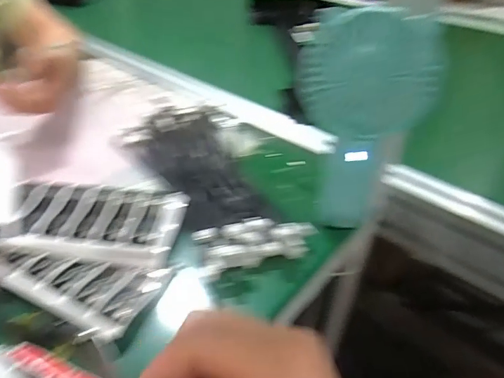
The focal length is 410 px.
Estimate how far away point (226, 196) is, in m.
0.439
